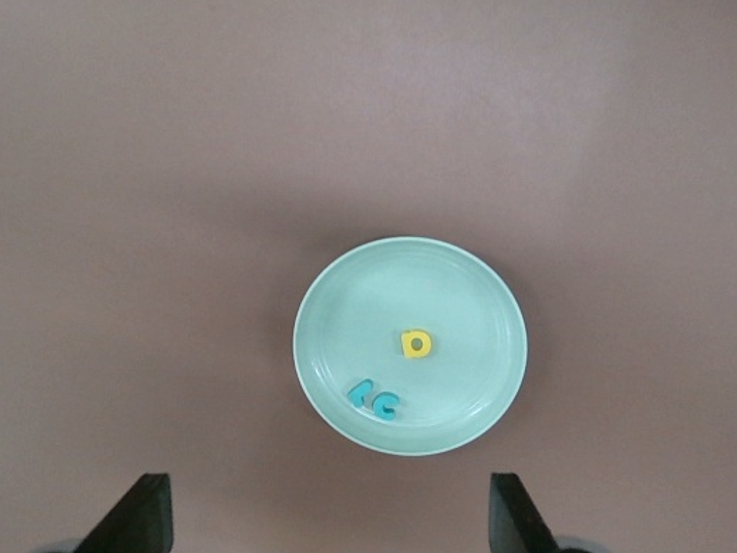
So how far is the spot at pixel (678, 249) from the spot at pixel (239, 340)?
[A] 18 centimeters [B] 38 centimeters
[B] 38 centimeters
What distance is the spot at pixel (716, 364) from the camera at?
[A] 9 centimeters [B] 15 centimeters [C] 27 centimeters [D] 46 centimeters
[D] 46 centimeters
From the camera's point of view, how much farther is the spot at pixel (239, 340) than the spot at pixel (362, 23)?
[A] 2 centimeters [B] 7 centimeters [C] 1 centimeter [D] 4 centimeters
[B] 7 centimeters
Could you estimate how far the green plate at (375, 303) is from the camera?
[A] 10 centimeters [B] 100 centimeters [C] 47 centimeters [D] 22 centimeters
[C] 47 centimeters
